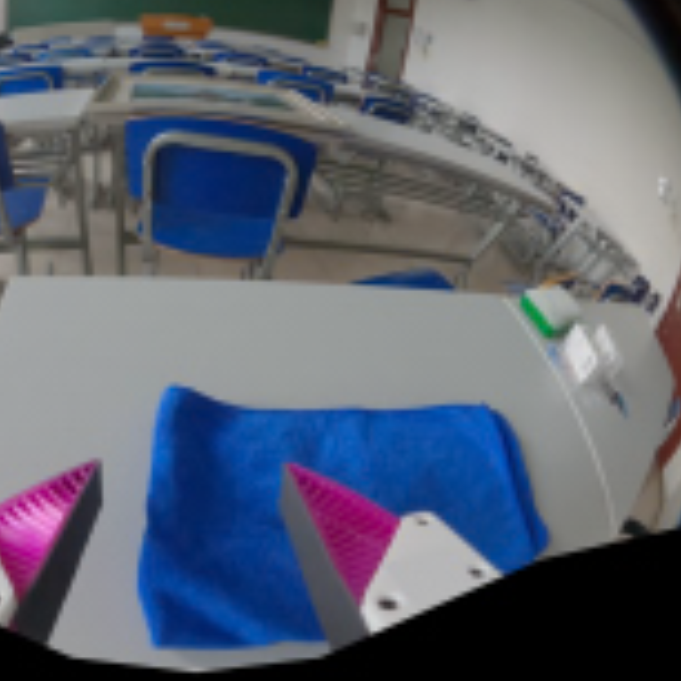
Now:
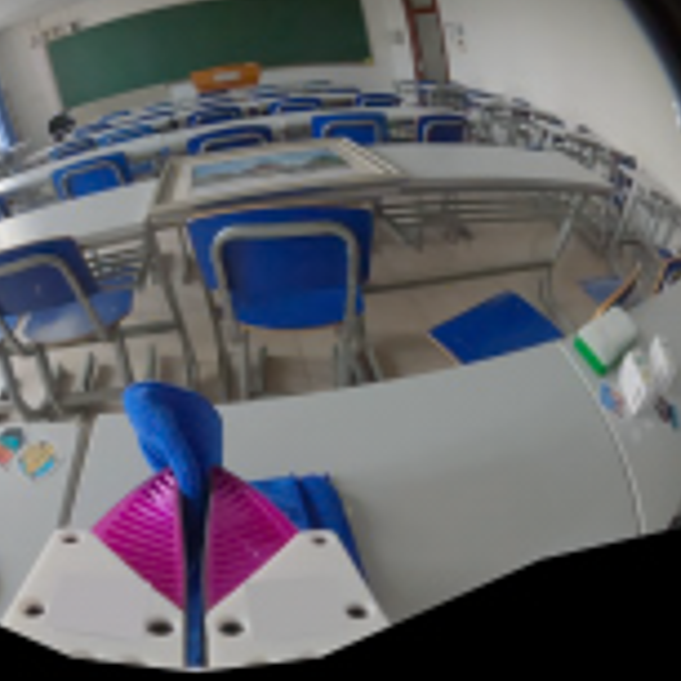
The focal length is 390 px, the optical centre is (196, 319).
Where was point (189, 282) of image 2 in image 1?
[98, 208]
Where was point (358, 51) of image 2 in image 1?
[315, 32]
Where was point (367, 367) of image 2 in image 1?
hidden
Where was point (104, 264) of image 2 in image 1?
[19, 167]
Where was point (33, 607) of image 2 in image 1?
on the gripper
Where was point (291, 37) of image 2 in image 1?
[252, 3]
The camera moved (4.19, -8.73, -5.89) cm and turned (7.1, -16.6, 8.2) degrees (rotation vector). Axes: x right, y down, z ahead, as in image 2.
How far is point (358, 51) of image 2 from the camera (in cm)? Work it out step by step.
Same point in image 1: (315, 32)
Lens distortion: too large to triangulate
Depth by eye ~ 502.8 cm
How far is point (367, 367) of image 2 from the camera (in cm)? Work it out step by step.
Same point in image 1: hidden, so can't triangulate
Depth by eye ~ 139.7 cm
